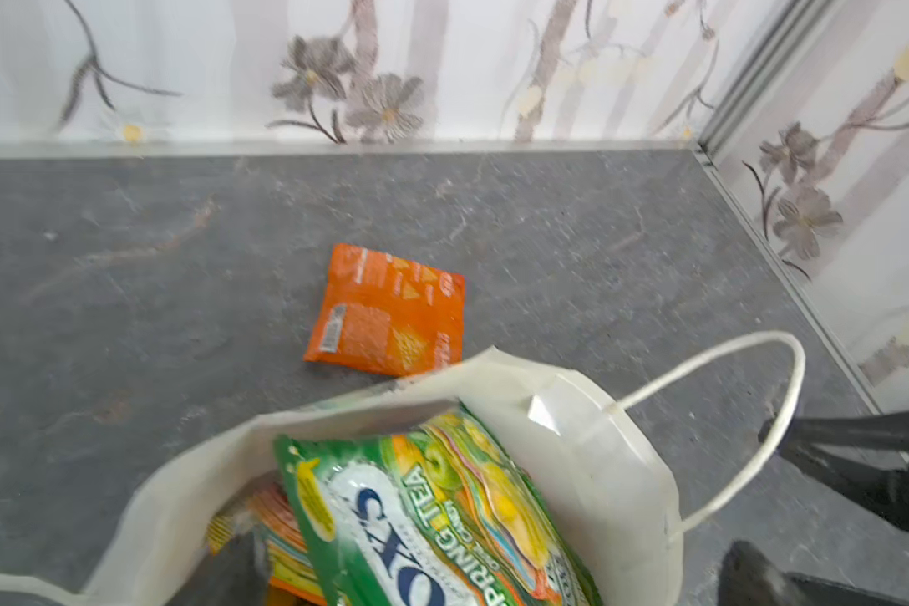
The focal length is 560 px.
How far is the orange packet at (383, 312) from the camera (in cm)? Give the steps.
Actual size ≈ 14.3 cm
Endpoints: (323, 301), (463, 328)
Size in the image = √((463 - 323)² + (328 - 301)²) = 143 px
Depth = focal length × actual size / size in the image = 560 × 14.3 / 143 = 56.0 cm
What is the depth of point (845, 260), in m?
0.833
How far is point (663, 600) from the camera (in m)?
0.252
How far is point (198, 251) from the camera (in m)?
0.550
